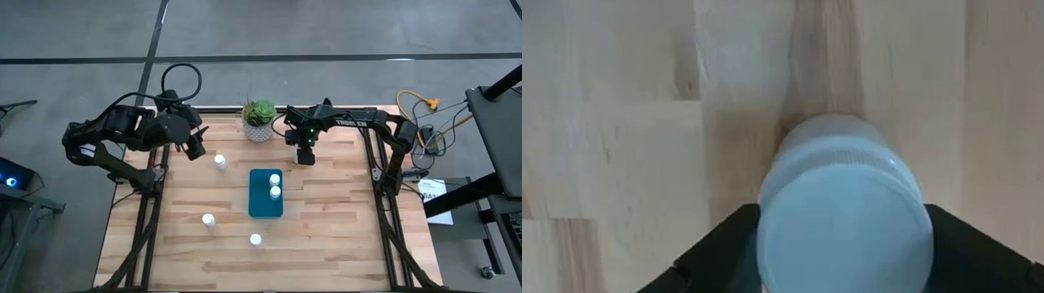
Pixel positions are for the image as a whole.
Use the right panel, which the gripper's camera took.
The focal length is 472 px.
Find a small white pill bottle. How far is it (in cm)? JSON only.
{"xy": [843, 240], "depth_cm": 9.3}
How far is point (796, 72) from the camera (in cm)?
16.0
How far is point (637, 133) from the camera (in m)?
0.170
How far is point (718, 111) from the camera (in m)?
0.165
